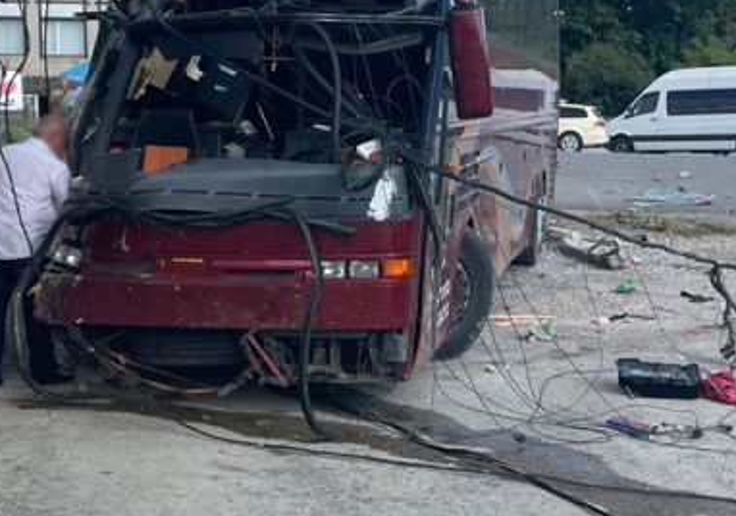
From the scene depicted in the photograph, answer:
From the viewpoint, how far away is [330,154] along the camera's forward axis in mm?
7610

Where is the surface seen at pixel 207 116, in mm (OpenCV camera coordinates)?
(-1017, -895, 8131)

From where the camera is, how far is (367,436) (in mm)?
6959

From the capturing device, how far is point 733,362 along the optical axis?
9.06 m

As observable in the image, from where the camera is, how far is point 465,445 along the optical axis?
6854 mm

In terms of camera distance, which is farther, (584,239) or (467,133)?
(584,239)

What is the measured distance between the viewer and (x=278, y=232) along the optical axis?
6809mm

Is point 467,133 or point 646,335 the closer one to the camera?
point 467,133

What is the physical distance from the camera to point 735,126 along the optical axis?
38468mm

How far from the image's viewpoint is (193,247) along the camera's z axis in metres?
6.84

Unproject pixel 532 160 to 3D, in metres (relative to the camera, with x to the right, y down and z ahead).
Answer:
(1.59, -0.94, 12.58)

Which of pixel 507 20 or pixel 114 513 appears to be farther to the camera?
pixel 507 20

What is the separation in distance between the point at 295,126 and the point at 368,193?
1.32 metres

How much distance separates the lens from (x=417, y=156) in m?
7.32

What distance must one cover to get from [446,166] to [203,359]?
1.81m

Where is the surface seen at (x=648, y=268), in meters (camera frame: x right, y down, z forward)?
(3.01, 0.11, 14.11)

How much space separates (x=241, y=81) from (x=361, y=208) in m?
1.57

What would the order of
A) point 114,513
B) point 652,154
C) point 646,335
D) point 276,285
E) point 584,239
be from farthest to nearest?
1. point 652,154
2. point 584,239
3. point 646,335
4. point 276,285
5. point 114,513

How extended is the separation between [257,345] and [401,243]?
37.1 inches

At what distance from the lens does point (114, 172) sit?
24.2ft

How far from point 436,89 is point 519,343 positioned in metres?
2.94

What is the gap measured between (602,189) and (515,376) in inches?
646

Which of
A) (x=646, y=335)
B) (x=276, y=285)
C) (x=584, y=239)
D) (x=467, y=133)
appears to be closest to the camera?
(x=276, y=285)
